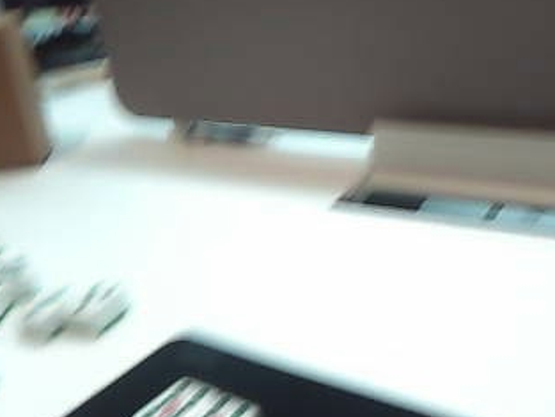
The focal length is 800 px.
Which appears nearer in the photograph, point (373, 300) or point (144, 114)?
point (373, 300)

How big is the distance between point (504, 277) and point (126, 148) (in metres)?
0.618

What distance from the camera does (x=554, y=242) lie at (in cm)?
69.8

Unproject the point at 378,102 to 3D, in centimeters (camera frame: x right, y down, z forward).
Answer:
(11.3, -11.9, 90.1)

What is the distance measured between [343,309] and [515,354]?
15.0 cm

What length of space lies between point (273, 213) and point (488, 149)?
231mm

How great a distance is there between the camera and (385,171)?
0.893 meters

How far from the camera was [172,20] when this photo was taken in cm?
101.6

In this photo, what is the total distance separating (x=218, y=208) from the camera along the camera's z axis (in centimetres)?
87.8

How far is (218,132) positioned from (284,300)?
0.464 metres

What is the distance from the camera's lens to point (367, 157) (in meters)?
0.956

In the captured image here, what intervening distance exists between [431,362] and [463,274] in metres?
0.130

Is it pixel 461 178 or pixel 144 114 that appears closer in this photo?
pixel 461 178

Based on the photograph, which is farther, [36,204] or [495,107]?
[36,204]

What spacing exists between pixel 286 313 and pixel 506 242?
21.4 centimetres

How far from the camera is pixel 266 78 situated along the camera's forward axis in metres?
0.975

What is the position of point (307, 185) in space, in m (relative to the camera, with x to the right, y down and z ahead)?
(0.034, -0.026, 0.901)

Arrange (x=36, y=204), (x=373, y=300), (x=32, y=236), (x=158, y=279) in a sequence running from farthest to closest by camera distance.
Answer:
(x=36, y=204) → (x=32, y=236) → (x=158, y=279) → (x=373, y=300)

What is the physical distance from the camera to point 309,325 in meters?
0.633

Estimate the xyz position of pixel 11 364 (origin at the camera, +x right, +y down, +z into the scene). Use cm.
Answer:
(-20.6, 12.2, 64.8)

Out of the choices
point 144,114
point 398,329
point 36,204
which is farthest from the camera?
point 144,114

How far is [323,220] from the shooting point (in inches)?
31.88

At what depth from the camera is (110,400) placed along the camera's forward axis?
579 mm
